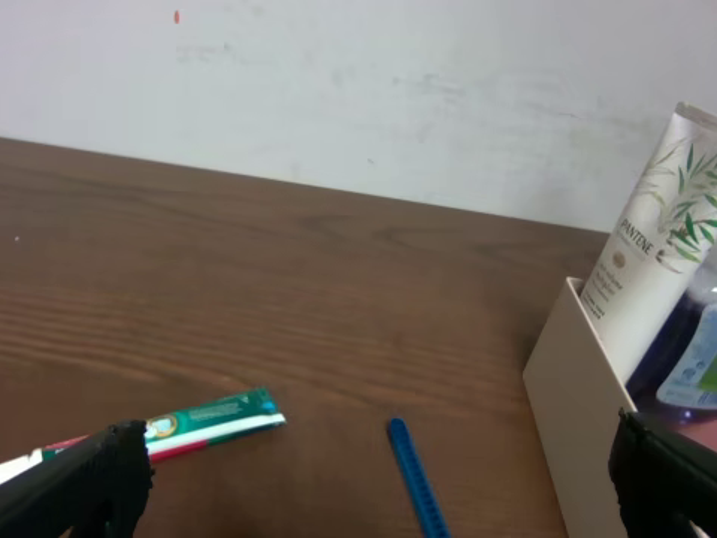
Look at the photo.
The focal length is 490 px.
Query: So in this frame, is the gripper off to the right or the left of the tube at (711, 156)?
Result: left
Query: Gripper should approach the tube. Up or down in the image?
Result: up
